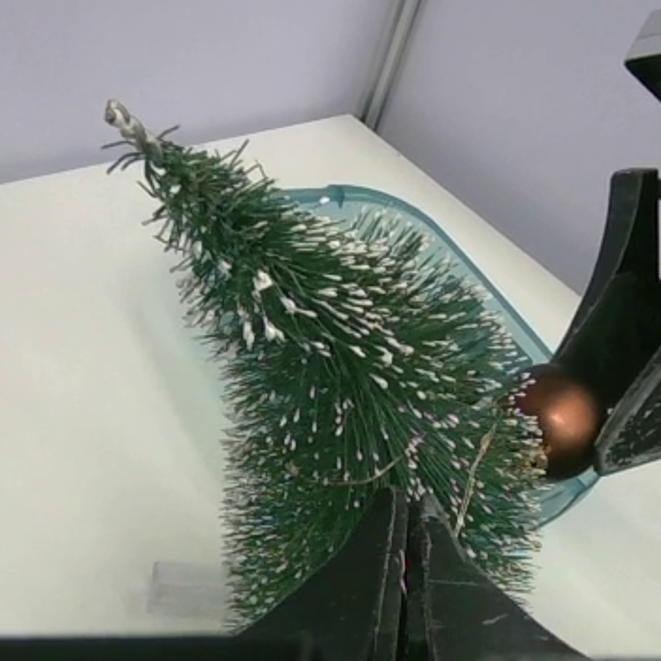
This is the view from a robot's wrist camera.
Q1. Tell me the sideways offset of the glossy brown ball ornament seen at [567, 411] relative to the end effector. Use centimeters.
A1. 5.9 cm to the right

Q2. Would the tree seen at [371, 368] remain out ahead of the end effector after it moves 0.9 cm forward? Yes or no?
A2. Yes

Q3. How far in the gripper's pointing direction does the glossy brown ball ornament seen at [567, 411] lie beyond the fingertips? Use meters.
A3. Roughly 0.094 m

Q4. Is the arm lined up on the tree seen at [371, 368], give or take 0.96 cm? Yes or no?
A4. No

